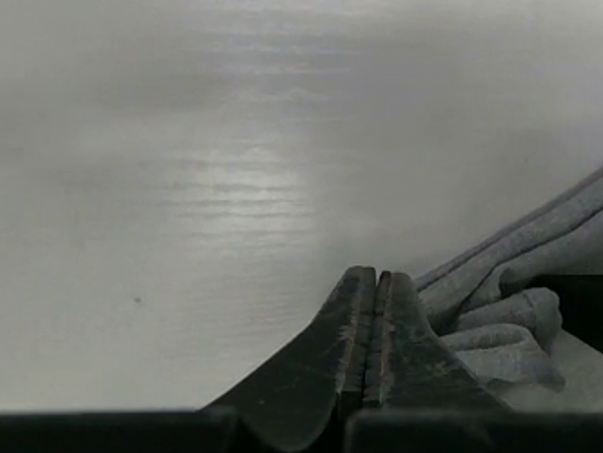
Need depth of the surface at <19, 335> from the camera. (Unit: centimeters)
Around 19.4 centimeters.
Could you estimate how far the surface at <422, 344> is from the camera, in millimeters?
I'd estimate 100 millimeters.
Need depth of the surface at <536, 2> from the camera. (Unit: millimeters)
Estimated at 207 millimeters.
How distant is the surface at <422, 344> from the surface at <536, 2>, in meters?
They're about 0.147 meters apart.
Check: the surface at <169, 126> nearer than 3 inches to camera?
No.
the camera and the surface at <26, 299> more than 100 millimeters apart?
Yes.
